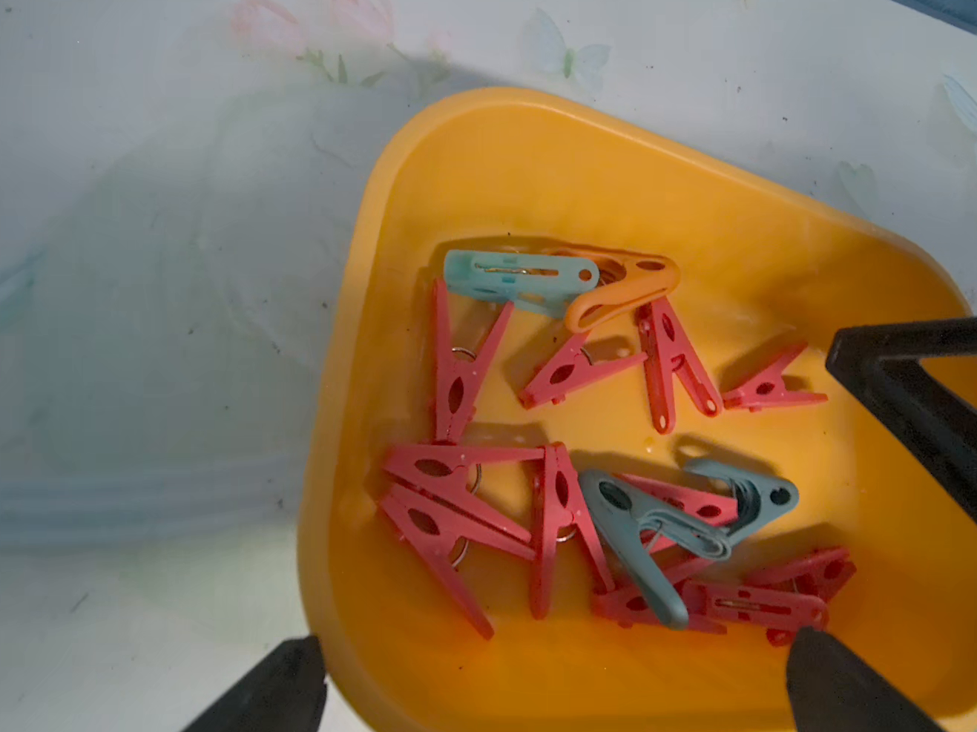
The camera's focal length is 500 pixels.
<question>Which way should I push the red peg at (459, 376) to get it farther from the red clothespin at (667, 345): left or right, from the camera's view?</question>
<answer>left</answer>
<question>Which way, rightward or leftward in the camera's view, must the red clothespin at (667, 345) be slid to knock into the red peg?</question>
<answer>leftward</answer>
